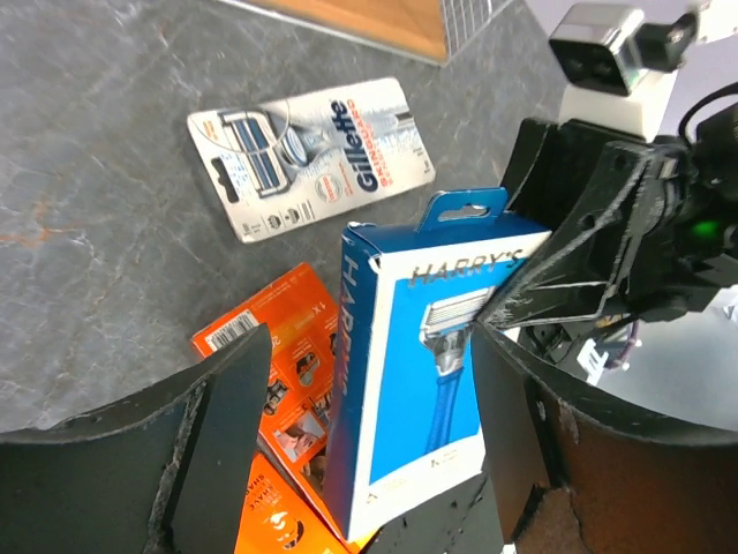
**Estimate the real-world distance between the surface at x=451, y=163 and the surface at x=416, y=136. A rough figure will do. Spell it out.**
Sixty-six millimetres

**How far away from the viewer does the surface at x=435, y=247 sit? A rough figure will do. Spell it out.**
Two hundred four millimetres

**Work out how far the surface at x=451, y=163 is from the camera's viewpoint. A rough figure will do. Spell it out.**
Four hundred seventy-three millimetres

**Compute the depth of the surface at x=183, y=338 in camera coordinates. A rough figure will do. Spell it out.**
Three hundred twelve millimetres

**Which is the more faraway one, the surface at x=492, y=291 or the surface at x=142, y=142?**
The surface at x=142, y=142

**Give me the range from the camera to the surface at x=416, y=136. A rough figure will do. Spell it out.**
Four hundred twenty-two millimetres

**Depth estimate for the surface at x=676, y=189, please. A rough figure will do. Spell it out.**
Two hundred seventy-six millimetres

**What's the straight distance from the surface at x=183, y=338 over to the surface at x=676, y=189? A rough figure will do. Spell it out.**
Three hundred thirty-five millimetres

